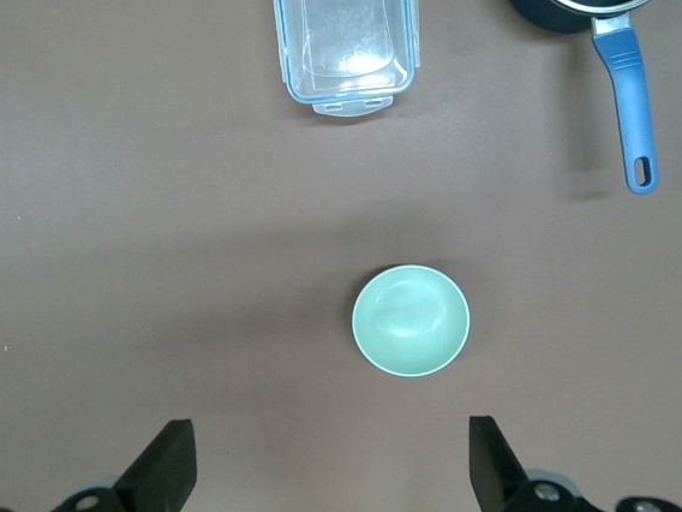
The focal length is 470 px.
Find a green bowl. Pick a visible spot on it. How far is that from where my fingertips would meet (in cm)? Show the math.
Where the fingertips would meet: pixel (332, 426), depth ≈ 16.4 cm
Green bowl: pixel (412, 311), depth ≈ 58.4 cm
Forward = object depth - fingertip depth = 58.4 - 16.4 = 42.0 cm
Right of the fingertips ≈ 7.2 cm
Down from the fingertips ≈ 0.9 cm
Total distance = √(forward² + right² + down²) = √(42.0² + 7.2² + 0.9²) = 42.6 cm
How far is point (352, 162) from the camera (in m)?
0.557
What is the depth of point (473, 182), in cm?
55.8
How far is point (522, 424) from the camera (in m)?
0.616
